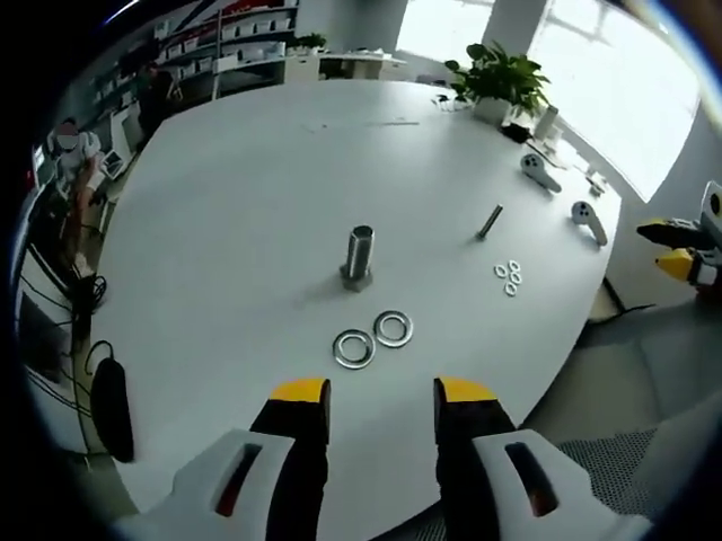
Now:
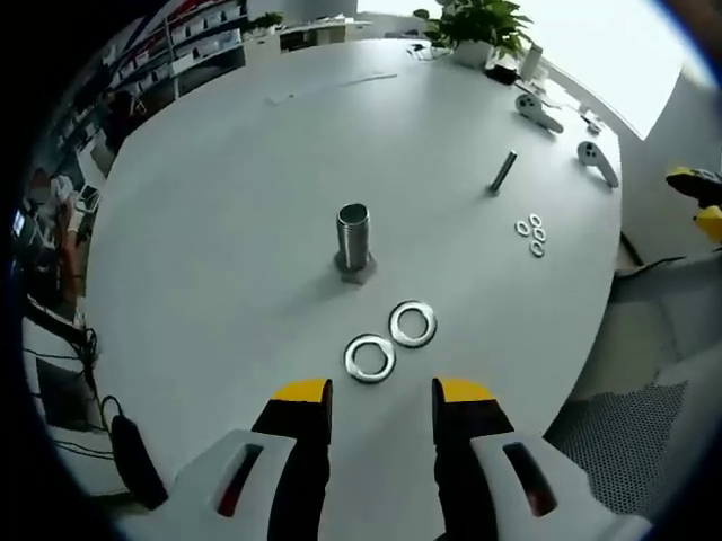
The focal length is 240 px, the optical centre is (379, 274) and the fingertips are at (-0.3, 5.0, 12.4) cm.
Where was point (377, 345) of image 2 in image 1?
[362, 340]
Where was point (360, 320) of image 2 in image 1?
[351, 319]
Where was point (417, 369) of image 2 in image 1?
[393, 363]
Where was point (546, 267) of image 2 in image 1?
[517, 307]
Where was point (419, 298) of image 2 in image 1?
[402, 311]
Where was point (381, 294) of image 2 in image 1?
[373, 302]
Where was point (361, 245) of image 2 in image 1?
[362, 258]
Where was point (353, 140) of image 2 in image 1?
[371, 176]
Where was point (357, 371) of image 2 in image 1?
[342, 358]
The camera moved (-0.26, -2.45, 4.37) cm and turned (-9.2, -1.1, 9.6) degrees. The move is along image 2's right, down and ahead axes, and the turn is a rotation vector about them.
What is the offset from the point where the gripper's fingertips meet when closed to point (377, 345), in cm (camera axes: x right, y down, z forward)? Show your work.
In image 1: (362, 340)
Lens distortion: small
Without the rotation = (362, 340) rotated by (9.2, 1.1, -9.6) degrees = (375, 302)
Parallax in y = 302 - 345 = -43 px
Pixels from centre = 302 - 274 = 28 px
Depth = (focal length * move down - pixels from centre * move ahead) / parallax = (240 * (-2.45) - 28 * 4.37) / (-43) = (-588 - 122.36) / (-43) = -710.36 / (-43) = 16.5 cm
Right of the camera = (x - centre x) * depth / focal length = (377 - 379) * 16.5 / 240 = -0.1 cm
Down from the camera = (y - centre y) * depth / focal length = (345 - 274) * 16.5 / 240 = 4.9 cm
From the fingertips = (right, down, depth) - fingertips = (-0.1, 4.9, 16.5) - (-0.3, 5.0, 12.4) = (0.2, -0.1, 4.1) cm
Would closing now pinch that exact spot? no
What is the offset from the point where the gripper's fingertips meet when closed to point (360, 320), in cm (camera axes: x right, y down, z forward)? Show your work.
In image 1: (351, 319)
Lens distortion: small
Without the rotation = (351, 319) rotated by (9.2, 1.1, -9.6) degrees = (361, 284)
Parallax in y = 284 - 320 = -36 px
Pixels from centre = 284 - 274 = 10 px
Depth = (focal length * move down - pixels from centre * move ahead) / parallax = (240 * (-2.45) - 10 * 4.37) / (-36) = (-588 - 43.7) / (-36) = -631.7 / (-36) = 17.5 cm
Right of the camera = (x - centre x) * depth / focal length = (360 - 379) * 17.5 / 240 = -1.4 cm
Down from the camera = (y - centre y) * depth / focal length = (320 - 274) * 17.5 / 240 = 3.4 cm
From the fingertips = (right, down, depth) - fingertips = (-1.4, 3.4, 17.5) - (-0.3, 5.0, 12.4) = (-1.1, -1.6, 5.1) cm
Would closing now pinch that exact spot? no
